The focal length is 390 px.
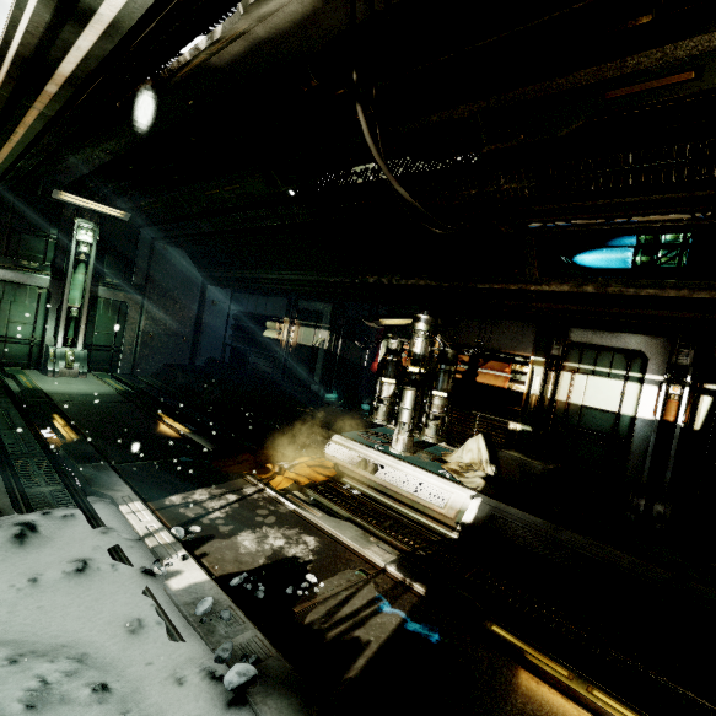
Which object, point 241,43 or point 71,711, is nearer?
point 71,711

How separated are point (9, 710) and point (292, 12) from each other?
4.65 metres

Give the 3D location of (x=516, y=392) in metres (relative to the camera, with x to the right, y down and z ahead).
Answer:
(2.89, 0.64, 7.09)

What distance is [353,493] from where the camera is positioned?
5.72 m

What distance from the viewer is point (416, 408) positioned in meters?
6.70

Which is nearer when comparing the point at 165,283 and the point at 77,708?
the point at 77,708

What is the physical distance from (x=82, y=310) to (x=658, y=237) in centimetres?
1231

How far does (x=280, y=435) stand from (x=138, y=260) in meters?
7.52

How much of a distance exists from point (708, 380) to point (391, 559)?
492 centimetres

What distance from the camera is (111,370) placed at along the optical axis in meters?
11.6

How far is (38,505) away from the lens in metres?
4.04

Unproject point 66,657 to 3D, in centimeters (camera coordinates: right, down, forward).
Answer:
(-166, 171, 228)

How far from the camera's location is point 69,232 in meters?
10.3

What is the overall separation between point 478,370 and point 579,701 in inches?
216

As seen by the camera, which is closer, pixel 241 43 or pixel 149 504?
pixel 241 43

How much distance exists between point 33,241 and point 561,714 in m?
13.0

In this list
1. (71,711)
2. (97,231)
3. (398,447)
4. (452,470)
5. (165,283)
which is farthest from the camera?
(165,283)

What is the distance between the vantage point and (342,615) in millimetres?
3207

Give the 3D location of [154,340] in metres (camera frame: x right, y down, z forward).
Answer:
(-6.27, -0.51, 12.27)

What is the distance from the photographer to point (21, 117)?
4.58 meters

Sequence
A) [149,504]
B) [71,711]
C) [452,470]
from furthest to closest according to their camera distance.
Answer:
[452,470], [149,504], [71,711]

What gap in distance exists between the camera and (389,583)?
147 inches

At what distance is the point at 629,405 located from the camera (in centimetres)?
583
